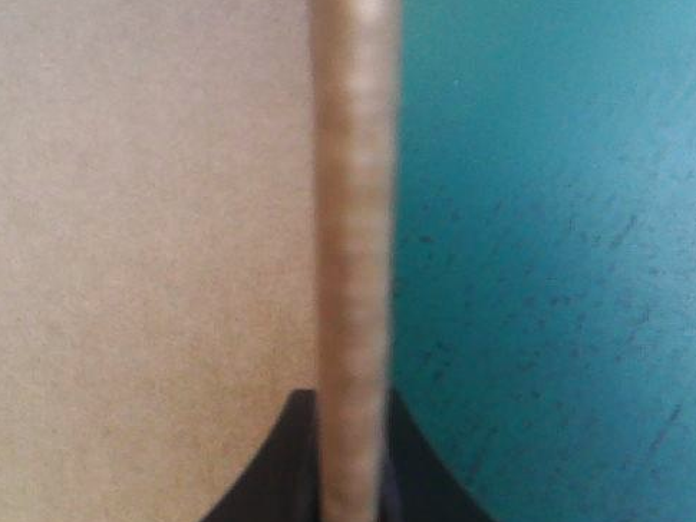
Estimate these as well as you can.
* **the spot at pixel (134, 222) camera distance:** 144 mm.
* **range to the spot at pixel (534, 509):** 269 mm.
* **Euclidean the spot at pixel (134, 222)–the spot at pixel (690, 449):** 210 mm.
